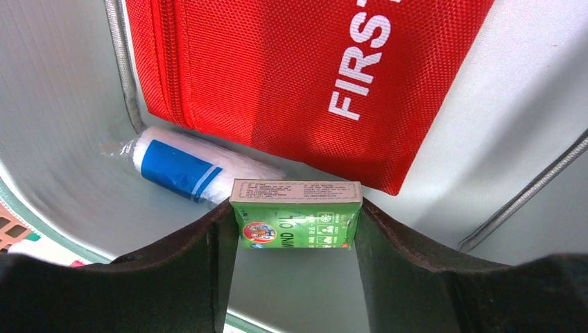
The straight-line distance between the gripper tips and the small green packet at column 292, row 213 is 21 millimetres.
